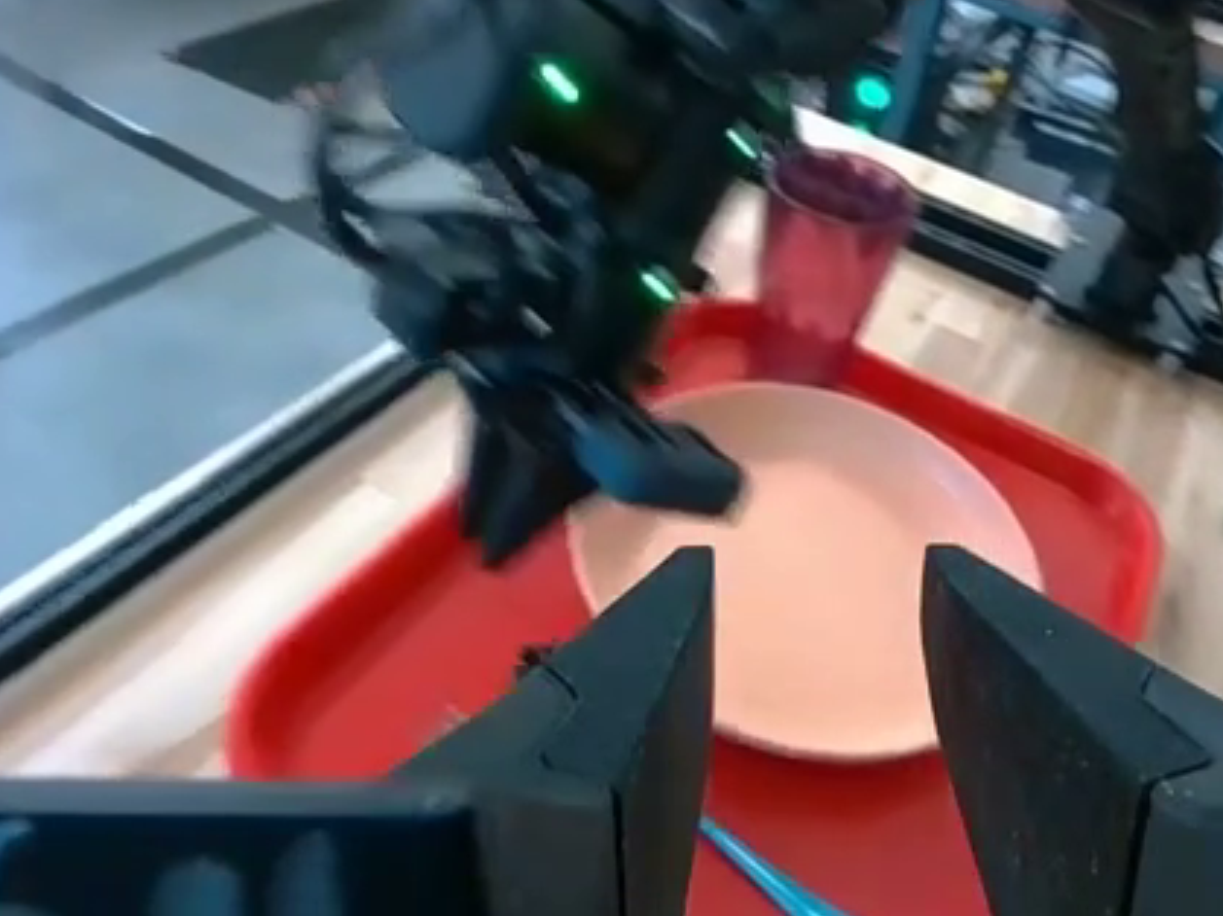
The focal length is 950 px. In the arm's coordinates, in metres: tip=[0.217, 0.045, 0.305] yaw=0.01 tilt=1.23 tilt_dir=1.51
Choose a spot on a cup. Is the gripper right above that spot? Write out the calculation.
Cup: at (839, 226)
Spot straight below the gripper: below the image
Offset right in the image ≈ 0.068 m
Offset up in the image ≈ 0.390 m
Image right, in the arm's axes = (cos(yaw), sin(yaw)) = (cos(0.01), sin(0.01)) = (1.000, 0.010)
Image up, in the arm's axes = (-sin(yaw), cos(yaw)) = (-0.010, 1.000)
Move = offset right × image right + offset up × image up = 0.068 × (1.000, 0.010) + 0.390 × (-0.010, 1.000) = (0.064, 0.391) m
Target = tip + move = (0.217, 0.045) + (0.064, 0.391) = (0.281, 0.436) m
Length of the move = √(0.064² + 0.391²) = 0.396 m
Lined up (within 0.02 m)? 0.396 ≥ 0.02, so no
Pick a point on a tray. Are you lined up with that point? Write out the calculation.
Tray: at (392, 663)
Spot straight below the gripper: below the image
Offset right in the image ≈ -0.123 m
Offset up in the image ≈ 0.197 m
Image right, in the arm's axes = (cos(yaw), sin(yaw)) = (cos(0.01), sin(0.01)) = (1.000, 0.010)
Image up, in the arm's axes = (-sin(yaw), cos(yaw)) = (-0.010, 1.000)
Move = offset right × image right + offset up × image up = -0.123 × (1.000, 0.010) + 0.197 × (-0.010, 1.000) = (-0.125, 0.196) m
Target = tip + move = (0.217, 0.045) + (-0.125, 0.196) = (0.092, 0.241) m
Length of the move = √((-0.125)² + 0.196²) = 0.232 m
Lined up (within 0.02 m)? 0.232 ≥ 0.02, so no
